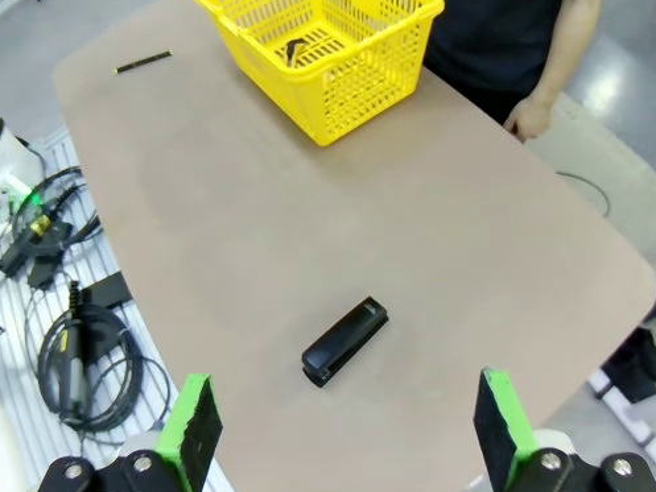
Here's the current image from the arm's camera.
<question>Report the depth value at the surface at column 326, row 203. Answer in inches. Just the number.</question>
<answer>26.5</answer>
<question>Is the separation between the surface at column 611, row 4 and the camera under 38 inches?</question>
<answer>Nope.</answer>
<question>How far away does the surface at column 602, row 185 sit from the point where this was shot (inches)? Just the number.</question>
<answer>64.4</answer>
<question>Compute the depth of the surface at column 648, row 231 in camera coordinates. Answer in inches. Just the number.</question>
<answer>60.0</answer>
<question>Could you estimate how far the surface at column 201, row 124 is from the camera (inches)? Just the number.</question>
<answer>31.0</answer>
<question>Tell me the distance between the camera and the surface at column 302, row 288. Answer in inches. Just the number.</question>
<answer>24.3</answer>
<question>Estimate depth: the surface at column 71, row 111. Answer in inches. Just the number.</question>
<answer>34.4</answer>
